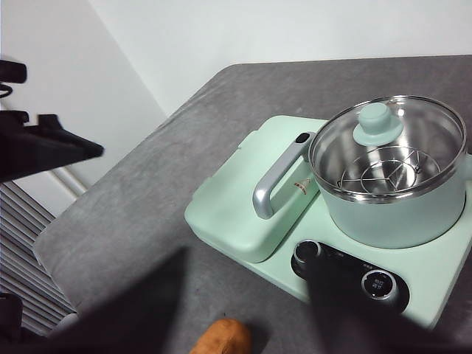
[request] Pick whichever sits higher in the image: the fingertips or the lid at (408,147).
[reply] The lid at (408,147) is higher in the image.
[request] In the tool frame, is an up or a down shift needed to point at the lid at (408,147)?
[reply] You'd move down.
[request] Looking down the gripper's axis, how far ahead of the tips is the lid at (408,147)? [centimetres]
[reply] I'd say 27.4 cm.
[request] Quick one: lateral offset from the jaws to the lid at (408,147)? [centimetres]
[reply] My estimate is 19.6 cm right.
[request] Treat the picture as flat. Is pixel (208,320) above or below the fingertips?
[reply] In the picture, pixel (208,320) is below the fingertips.
